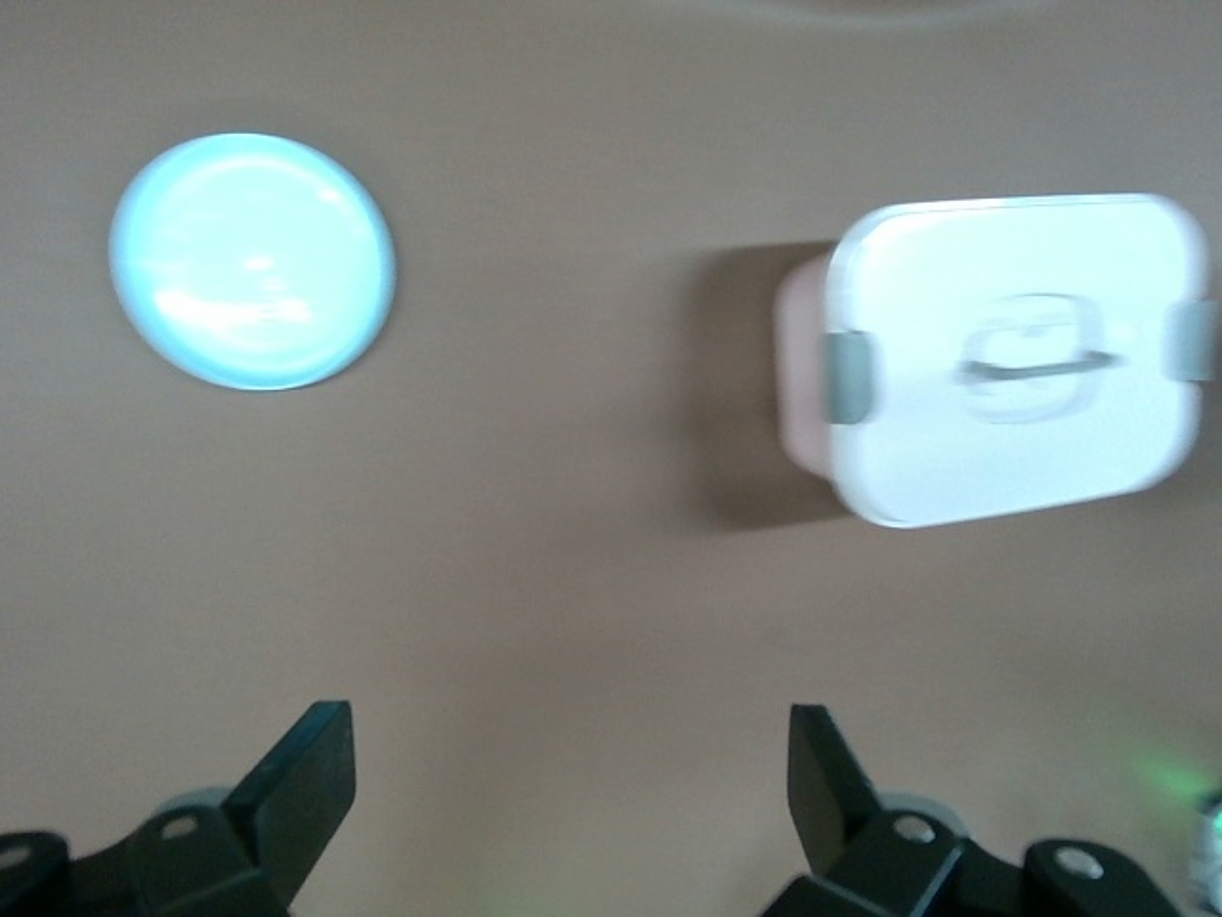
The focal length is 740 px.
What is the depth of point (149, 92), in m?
0.529
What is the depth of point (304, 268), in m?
0.566
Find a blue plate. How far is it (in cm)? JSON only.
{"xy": [252, 258], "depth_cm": 55.6}
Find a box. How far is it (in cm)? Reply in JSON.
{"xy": [1012, 363], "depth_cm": 56.5}
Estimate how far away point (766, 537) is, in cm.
69.9
